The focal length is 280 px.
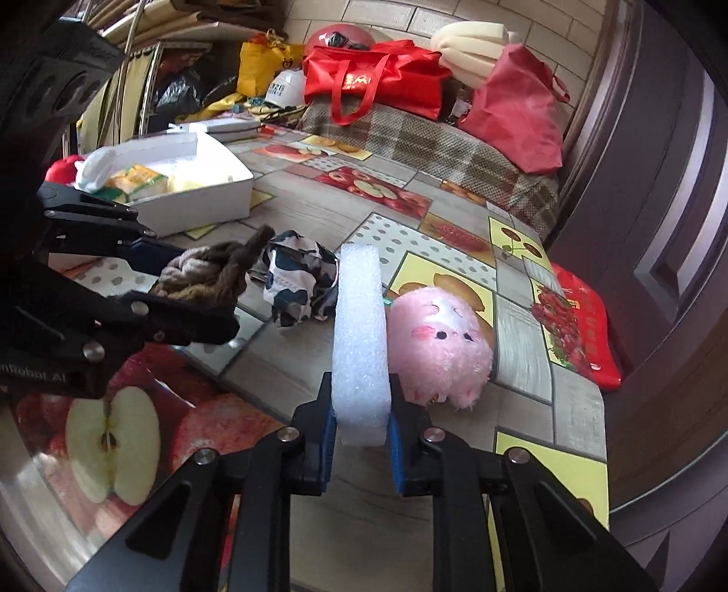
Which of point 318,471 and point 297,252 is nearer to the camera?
point 318,471

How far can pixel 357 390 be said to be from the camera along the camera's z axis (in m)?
0.088

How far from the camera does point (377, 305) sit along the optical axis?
0.112m

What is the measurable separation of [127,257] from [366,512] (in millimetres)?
163

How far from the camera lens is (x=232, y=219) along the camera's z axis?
233mm

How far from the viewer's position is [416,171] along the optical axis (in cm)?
52.5

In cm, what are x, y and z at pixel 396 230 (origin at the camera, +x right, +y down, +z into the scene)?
(4.0, -8.6, 30.1)

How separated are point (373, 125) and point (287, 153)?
12.69 inches

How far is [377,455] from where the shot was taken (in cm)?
12.3

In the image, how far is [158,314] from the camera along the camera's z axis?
0.277ft

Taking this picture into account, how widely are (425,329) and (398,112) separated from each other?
668mm

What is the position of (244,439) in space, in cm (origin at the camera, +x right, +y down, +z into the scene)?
(-5.3, 5.9, 10.9)

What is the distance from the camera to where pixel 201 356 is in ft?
0.438

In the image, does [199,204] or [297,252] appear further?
[199,204]

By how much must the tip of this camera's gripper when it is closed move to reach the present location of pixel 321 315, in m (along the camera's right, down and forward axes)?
(-0.026, -0.032, 0.045)

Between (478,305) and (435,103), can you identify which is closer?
(478,305)

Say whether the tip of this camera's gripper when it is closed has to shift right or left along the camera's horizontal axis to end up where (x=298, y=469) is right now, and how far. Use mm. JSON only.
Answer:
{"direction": "left", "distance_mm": 18}

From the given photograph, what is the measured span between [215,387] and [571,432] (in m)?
0.241

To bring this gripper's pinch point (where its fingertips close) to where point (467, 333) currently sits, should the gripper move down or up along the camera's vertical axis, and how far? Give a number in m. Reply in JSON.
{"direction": "up", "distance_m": 0.024}

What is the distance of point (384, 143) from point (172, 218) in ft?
2.013

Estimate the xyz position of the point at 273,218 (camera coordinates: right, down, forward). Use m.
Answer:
(-0.085, -0.088, 0.255)

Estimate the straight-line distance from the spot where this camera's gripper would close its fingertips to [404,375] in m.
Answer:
0.022

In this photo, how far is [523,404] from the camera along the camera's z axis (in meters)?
0.166

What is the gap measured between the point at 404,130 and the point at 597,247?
1.910 feet

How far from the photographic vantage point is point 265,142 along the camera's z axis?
461mm

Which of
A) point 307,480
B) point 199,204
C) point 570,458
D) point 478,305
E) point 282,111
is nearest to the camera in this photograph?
point 307,480

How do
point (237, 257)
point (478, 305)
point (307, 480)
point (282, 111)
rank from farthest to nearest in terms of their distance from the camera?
1. point (282, 111)
2. point (478, 305)
3. point (237, 257)
4. point (307, 480)
